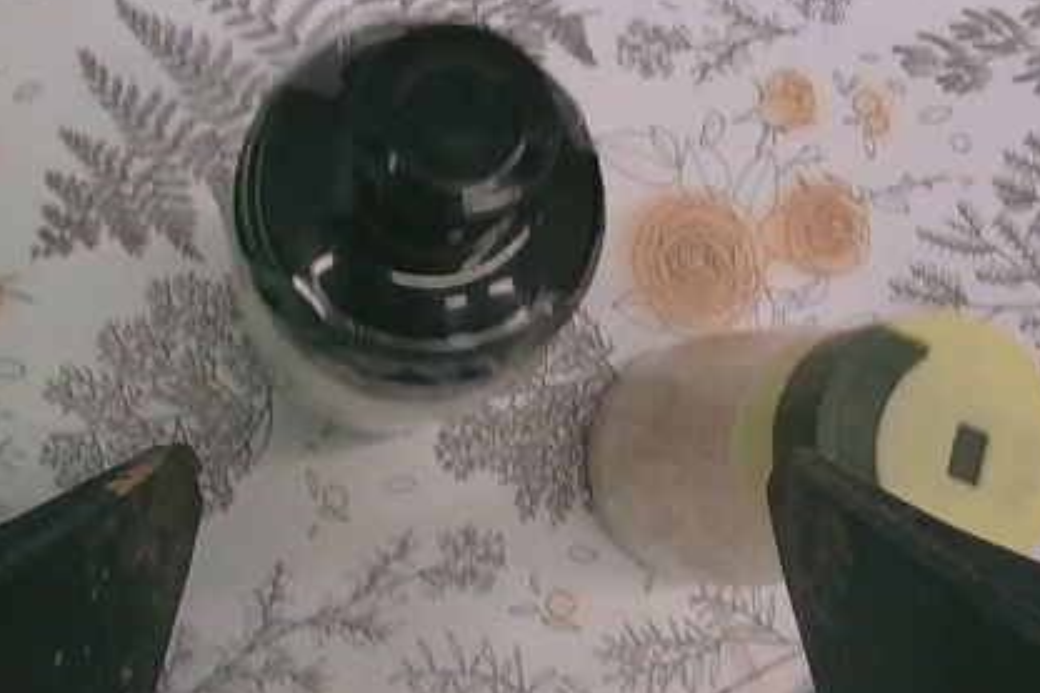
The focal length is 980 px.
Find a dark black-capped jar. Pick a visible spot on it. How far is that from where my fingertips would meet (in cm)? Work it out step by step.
Where the fingertips would meet: pixel (483, 473), depth ≈ 14.9 cm
Dark black-capped jar: pixel (421, 218), depth ≈ 12.7 cm
Forward = object depth - fingertip depth = 12.7 - 14.9 = -2.2 cm
Right of the fingertips ≈ -0.8 cm
Down from the fingertips ≈ -3.5 cm
Total distance = √(forward² + right² + down²) = √((-2.2)² + (-0.8)² + (-3.5)²) = 4.2 cm
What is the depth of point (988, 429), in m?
0.163
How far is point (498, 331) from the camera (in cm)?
14.7
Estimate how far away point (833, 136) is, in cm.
28.7
